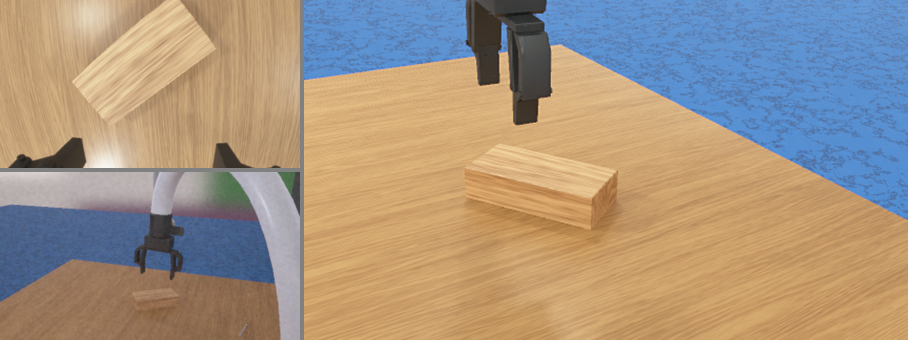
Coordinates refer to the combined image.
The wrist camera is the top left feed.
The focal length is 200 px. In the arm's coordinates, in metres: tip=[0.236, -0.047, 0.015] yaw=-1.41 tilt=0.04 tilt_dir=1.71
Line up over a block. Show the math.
Block: at (144, 61)
Spot straight below the gripper: (161, 96)
Gap right in the image ≈ -0.013 m
Gap up in the image ≈ 0.040 m
Image right, in the arm's axes = (cos(yaw), sin(yaw)) = (cos(-1.41), sin(-1.41)) = (0.160, -0.987)
Image up, in the arm's axes = (-sin(yaw), cos(yaw)) = (0.987, 0.160)
Move = gap right · image right + gap up · image up = -0.013 · (0.160, -0.987) + 0.040 · (0.987, 0.160) = (0.037, 0.019) m
Goal = tip + move = (0.236, -0.047) + (0.037, 0.019) = (0.273, -0.028) m
Distance to move = √(0.037² + 0.019²) = 0.042 m
Lined up already (within 0.02 m)? 0.042 ≥ 0.02, so no
